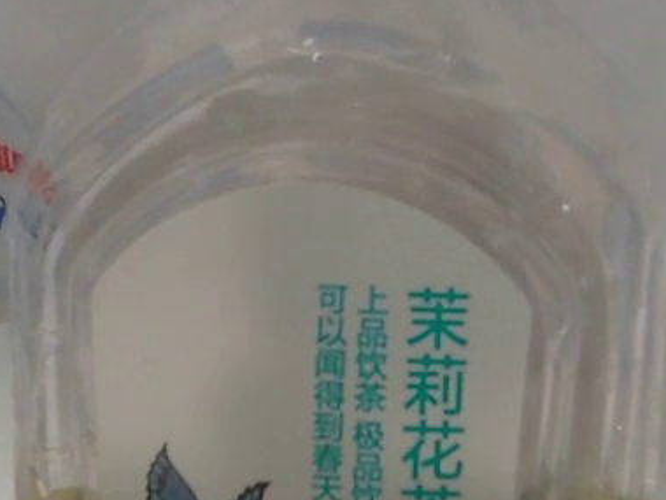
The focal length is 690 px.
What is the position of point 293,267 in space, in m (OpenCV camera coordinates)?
(-0.003, 0.002, 0.059)

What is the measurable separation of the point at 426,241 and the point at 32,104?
0.08 meters

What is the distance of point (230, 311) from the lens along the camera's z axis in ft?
0.19

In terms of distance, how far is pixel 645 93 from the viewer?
10.1cm

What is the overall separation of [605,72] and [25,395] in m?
0.10

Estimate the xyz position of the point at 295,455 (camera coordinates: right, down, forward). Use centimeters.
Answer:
(-0.3, 1.8, 5.9)

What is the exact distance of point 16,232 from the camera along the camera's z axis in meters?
0.08

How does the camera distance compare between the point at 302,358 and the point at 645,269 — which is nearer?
the point at 302,358

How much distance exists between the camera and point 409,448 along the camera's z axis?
0.194ft

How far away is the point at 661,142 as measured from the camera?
0.332 ft

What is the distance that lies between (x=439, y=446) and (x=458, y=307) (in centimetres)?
1.2

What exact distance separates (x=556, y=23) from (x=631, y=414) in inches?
2.27

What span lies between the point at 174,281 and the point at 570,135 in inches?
2.61

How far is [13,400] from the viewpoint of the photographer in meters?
0.11

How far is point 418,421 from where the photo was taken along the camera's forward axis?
59mm

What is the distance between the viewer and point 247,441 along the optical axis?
0.06 meters

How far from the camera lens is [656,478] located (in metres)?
0.10

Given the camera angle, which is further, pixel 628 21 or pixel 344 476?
pixel 628 21

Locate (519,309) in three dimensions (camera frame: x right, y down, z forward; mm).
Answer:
(16, 5, 59)

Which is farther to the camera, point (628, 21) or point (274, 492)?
point (628, 21)
